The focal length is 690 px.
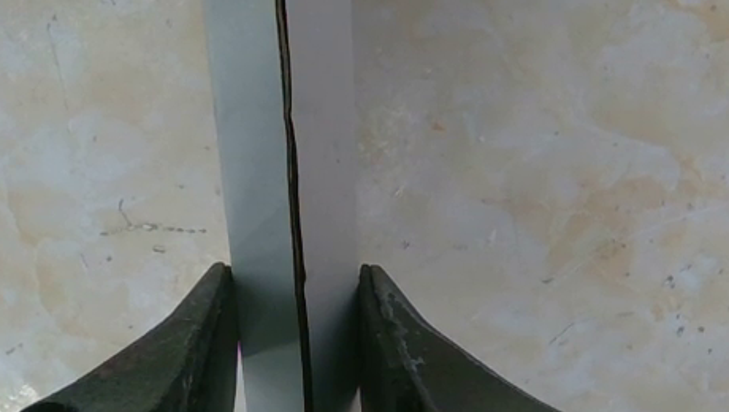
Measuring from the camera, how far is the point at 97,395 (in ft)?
0.25

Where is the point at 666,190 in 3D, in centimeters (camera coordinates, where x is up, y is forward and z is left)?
(0.5, 22.8, -9.7)

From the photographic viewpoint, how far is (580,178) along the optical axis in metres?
0.22

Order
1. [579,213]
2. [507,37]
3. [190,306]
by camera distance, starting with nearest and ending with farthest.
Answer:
[190,306], [507,37], [579,213]

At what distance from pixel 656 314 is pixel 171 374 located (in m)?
0.20

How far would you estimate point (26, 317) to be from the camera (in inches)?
8.47

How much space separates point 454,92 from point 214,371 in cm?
13.8

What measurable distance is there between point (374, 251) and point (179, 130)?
0.07m

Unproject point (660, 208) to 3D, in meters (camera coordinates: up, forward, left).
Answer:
(-0.001, 0.230, -0.096)

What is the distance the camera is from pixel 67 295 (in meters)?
0.21

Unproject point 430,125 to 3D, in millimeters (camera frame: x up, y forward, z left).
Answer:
(24, 210, -20)

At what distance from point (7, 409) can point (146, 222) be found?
0.279 feet

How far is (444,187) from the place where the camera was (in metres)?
0.22

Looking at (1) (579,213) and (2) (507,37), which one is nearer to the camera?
(2) (507,37)

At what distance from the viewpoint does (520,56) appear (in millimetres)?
206

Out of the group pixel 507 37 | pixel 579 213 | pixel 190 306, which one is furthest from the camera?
pixel 579 213

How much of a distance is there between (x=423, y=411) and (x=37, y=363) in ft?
0.62

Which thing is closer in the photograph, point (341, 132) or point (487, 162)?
point (341, 132)

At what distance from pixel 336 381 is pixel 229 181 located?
4.3cm

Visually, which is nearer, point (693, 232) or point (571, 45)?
point (571, 45)

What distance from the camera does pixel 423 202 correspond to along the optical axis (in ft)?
0.72

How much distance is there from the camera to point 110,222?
20.8cm

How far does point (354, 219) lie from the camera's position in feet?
0.42
